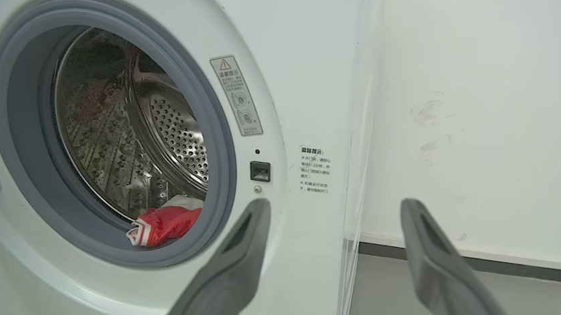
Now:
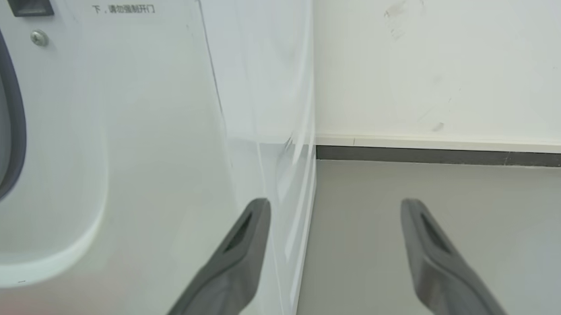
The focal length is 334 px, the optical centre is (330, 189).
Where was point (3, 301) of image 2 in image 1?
out of view
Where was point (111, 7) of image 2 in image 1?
[308, 188]
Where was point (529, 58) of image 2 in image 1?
[538, 191]
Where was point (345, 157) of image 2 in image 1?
[381, 253]
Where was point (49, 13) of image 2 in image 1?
[267, 180]
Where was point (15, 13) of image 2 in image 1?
[251, 177]
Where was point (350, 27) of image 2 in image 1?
[395, 156]
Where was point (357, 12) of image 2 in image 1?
[401, 146]
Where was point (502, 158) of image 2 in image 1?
[518, 269]
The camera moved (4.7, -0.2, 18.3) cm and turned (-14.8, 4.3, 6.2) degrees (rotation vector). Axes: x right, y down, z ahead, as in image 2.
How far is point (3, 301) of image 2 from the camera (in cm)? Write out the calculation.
In image 1: out of view, so can't triangulate
Depth by eye ~ 33.3 cm
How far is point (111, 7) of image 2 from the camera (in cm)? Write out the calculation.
In image 1: (308, 188)
Lens distortion: small
With the camera's turn undone = (308, 188) rotated by (14.8, -4.3, -6.2) degrees = (277, 103)
Disparity in x = 277 - 111 = 166 px
Pixels from centre = 277 - 330 = -53 px
Depth = (focal length * move right - pixels from centre * move ahead) / disparity = (334 * 4.7 - (-53) * 18.3) / 166 = (1569.8 - (-969.9)) / 166 = 2539.7 / 166 = 15.3 cm
